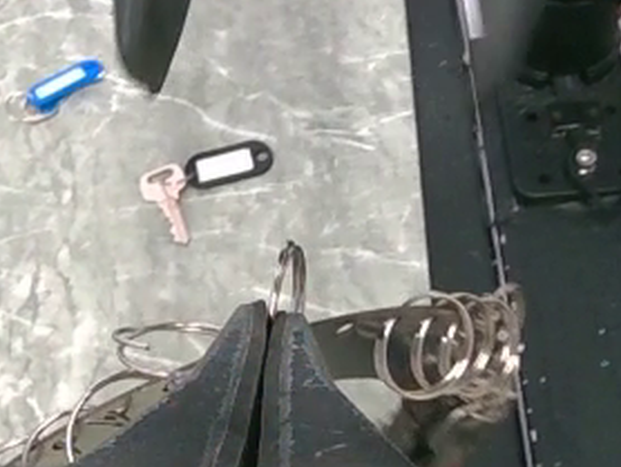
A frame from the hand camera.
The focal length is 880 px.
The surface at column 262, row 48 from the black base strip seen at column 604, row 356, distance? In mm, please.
Close to 268 millimeters.
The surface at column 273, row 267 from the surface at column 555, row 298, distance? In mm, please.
Close to 137 millimeters.
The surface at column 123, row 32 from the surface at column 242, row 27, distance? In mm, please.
Close to 393 millimeters.
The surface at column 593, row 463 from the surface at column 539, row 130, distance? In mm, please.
Close to 171 millimeters.
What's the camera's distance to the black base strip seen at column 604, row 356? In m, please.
Around 0.388 meters.
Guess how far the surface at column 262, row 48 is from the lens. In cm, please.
The camera is 52.5 centimeters from the surface at column 262, row 48.
